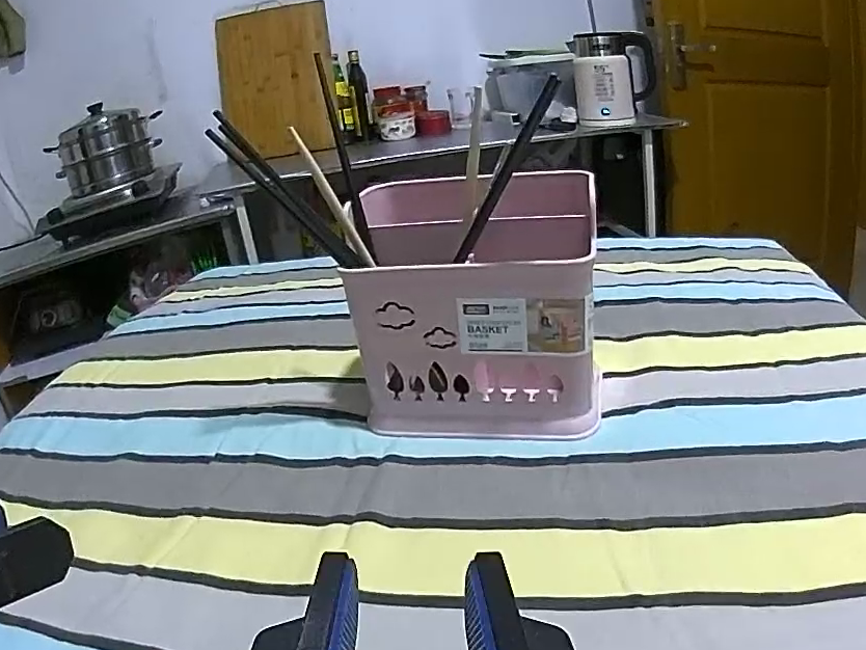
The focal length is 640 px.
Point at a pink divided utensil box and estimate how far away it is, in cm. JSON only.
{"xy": [482, 347], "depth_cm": 35.6}
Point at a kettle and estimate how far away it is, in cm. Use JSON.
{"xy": [603, 75], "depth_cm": 130.4}
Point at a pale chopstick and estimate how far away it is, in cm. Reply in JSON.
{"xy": [344, 215], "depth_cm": 37.1}
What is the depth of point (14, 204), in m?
1.55
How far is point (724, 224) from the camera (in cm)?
165.0
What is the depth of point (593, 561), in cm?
28.3
